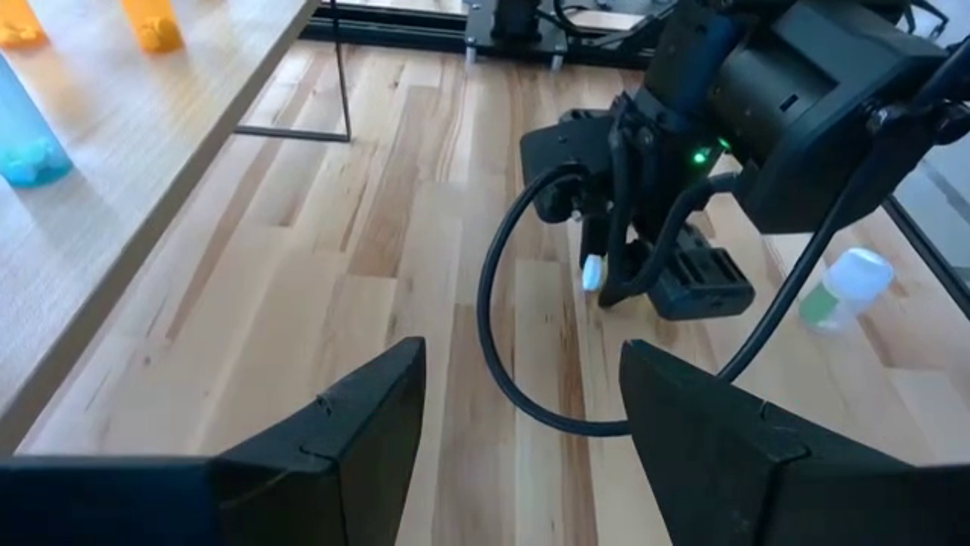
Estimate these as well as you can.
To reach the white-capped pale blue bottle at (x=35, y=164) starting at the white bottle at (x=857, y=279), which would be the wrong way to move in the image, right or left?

right

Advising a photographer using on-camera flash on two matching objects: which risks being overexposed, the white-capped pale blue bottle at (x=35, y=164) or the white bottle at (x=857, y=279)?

the white-capped pale blue bottle

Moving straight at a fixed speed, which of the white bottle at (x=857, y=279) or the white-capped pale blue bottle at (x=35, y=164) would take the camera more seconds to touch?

the white bottle

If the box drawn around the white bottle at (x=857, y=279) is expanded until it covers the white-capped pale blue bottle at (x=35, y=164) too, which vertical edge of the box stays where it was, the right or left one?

right

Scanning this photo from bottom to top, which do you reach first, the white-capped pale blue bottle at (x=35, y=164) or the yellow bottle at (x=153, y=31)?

the white-capped pale blue bottle

